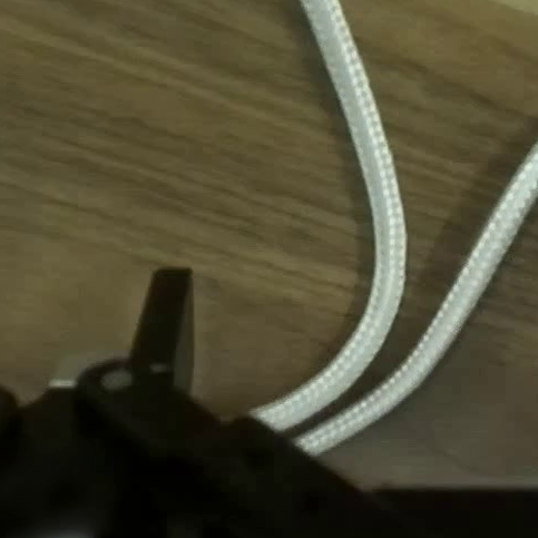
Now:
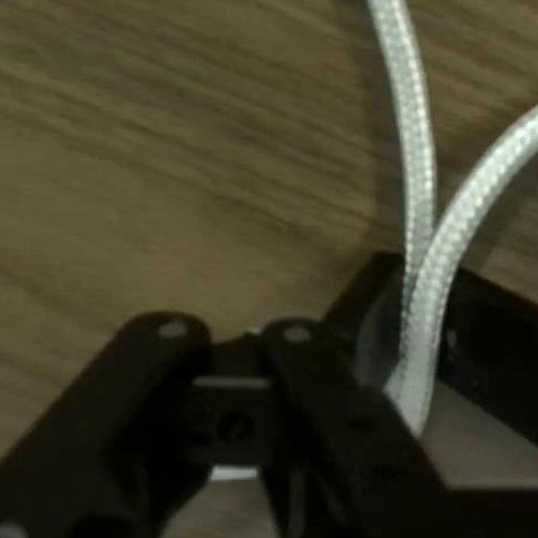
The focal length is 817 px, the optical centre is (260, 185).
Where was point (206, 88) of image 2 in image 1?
[117, 162]
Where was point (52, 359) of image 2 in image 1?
out of view
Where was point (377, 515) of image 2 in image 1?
on the gripper
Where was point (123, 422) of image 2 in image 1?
on the gripper
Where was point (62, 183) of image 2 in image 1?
out of view
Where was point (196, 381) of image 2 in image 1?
on the gripper
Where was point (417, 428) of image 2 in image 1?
on the gripper
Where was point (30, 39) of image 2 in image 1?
out of view
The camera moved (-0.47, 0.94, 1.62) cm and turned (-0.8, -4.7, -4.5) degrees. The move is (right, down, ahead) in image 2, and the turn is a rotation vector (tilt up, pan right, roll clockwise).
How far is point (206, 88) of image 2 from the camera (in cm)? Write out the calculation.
Same point in image 1: (117, 162)
Lens distortion: small
With the camera's turn undone = (117, 162) rotated by (0.8, 4.7, 4.5) degrees = (188, 142)
Shift in y = 142 - 88 = 54 px
Pixels from centre = 142 - 185 = -43 px
Depth = (focal length * move down - pixels from centre * move ahead) / shift = (817 * 0.94 - (-43) * 1.62) / 54 = (767.98 - (-69.66)) / 54 = 837.64 / 54 = 15.5 cm
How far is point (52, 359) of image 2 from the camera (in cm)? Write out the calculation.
Same point in image 1: out of view, so can't triangulate
Estimated depth ~ 17.7 cm
